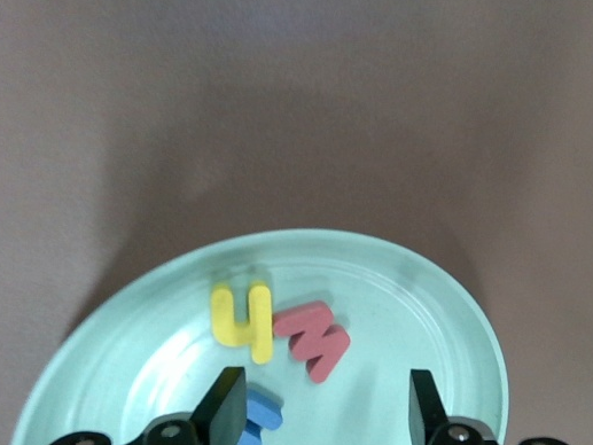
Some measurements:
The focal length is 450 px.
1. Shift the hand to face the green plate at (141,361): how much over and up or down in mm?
Just 74mm to the left and 12mm up.
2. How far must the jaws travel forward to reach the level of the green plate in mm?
Something like 11mm.
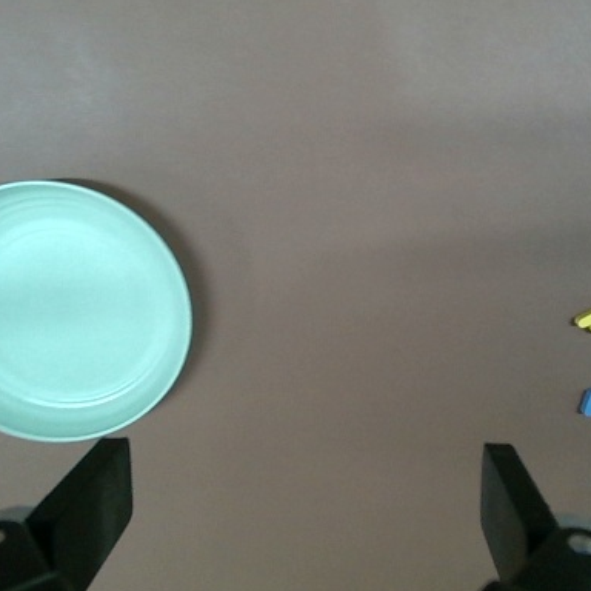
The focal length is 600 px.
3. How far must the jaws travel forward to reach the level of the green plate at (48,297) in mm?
Something like 284mm.
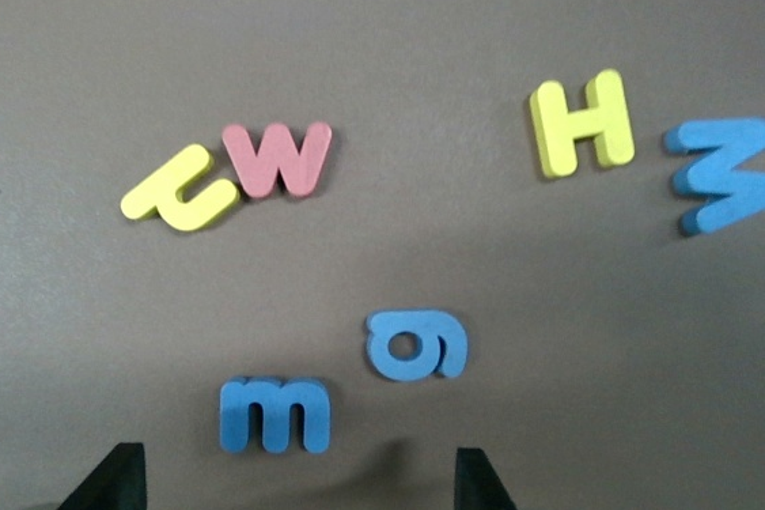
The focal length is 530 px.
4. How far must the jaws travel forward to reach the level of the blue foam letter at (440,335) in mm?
Something like 16mm.
